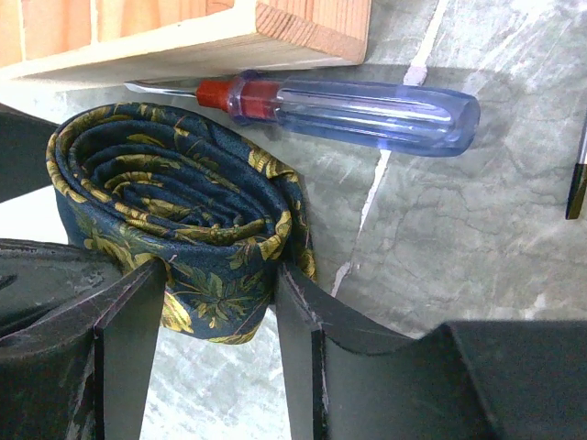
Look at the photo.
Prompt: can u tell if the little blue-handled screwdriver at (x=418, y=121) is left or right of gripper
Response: right

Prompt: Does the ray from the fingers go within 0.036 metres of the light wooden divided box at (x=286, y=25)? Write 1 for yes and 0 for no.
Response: 0

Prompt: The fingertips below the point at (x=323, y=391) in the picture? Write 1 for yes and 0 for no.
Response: 0

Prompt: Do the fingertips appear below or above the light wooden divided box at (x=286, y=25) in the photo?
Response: below

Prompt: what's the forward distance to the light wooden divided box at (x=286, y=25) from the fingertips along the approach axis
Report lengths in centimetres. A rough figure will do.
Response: 2

